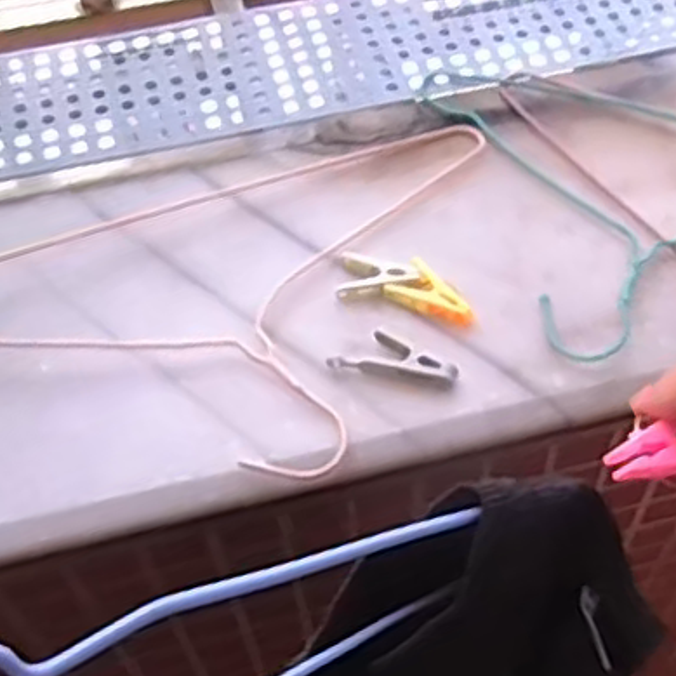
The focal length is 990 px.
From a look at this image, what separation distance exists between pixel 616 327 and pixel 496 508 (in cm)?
33.0

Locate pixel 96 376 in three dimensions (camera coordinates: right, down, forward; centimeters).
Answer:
(-15.3, 2.5, 63.4)

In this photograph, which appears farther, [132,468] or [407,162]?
[407,162]

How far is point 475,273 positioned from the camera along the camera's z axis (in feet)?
2.170

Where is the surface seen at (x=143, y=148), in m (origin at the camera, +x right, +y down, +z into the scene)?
(-0.148, -0.144, 0.764)

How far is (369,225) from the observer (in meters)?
0.692

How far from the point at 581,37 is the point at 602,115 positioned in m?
0.109

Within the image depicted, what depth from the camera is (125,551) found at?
0.699 metres

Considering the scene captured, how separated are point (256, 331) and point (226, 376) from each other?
0.122 feet

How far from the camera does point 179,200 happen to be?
2.385 feet

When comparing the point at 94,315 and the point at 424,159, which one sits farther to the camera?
the point at 424,159

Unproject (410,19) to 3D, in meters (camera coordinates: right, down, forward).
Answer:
(0.062, -0.269, 0.842)

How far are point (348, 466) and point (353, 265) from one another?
150mm

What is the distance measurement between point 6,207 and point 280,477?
0.314 m

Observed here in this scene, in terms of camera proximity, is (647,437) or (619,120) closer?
(647,437)

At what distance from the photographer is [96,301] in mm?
673

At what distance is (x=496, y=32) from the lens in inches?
32.71

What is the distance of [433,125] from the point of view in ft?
2.490

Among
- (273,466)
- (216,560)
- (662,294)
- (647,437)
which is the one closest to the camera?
(647,437)

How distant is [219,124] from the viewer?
776mm

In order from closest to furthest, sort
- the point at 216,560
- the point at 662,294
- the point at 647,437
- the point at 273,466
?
the point at 647,437 < the point at 273,466 < the point at 662,294 < the point at 216,560

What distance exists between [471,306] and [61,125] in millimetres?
363

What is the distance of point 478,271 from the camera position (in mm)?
662
